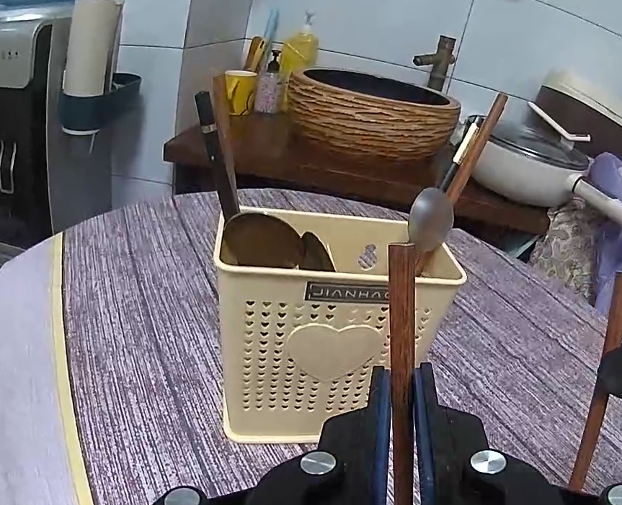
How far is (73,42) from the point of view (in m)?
0.590

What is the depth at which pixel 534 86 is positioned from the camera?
3.493ft

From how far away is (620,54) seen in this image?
3.137 feet

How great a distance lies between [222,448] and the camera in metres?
0.290

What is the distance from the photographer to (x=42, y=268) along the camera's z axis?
1.381 feet

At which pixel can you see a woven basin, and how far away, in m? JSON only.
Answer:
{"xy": [373, 123], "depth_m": 0.783}

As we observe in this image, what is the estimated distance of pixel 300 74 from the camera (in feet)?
2.838

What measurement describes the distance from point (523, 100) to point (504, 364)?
96.5 cm

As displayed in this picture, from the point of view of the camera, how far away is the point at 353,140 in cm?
81.7

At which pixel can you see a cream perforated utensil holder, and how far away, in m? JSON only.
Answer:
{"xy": [329, 350], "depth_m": 0.253}

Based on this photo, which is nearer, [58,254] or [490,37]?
[58,254]

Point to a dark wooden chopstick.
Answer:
(401, 328)

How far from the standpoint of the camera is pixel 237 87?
1024mm

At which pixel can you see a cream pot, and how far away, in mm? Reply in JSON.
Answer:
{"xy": [527, 166], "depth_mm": 738}

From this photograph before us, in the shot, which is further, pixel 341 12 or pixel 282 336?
pixel 341 12

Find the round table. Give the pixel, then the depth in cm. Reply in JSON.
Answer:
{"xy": [134, 357], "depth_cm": 34.8}

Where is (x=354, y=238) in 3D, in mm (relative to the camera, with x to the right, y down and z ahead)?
(29, -9, 293)

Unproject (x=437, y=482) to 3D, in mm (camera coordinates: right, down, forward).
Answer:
(21, 42, 70)

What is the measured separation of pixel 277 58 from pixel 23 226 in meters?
0.736

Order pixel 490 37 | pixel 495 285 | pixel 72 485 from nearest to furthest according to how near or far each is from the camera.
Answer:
pixel 72 485
pixel 495 285
pixel 490 37

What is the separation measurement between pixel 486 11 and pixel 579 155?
50.6 cm

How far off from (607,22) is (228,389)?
4.333 feet

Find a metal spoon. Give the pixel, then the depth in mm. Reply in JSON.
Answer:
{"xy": [431, 213], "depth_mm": 266}
